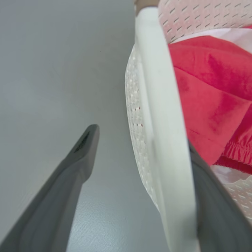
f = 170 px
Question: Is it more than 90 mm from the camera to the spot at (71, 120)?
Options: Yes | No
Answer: Yes

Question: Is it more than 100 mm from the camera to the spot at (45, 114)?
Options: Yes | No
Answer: Yes

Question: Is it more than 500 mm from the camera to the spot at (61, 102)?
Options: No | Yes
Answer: No

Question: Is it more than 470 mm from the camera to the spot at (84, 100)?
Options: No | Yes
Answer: No

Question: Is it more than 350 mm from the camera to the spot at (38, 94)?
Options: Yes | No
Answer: No

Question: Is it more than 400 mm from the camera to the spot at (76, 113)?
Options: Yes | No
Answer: No

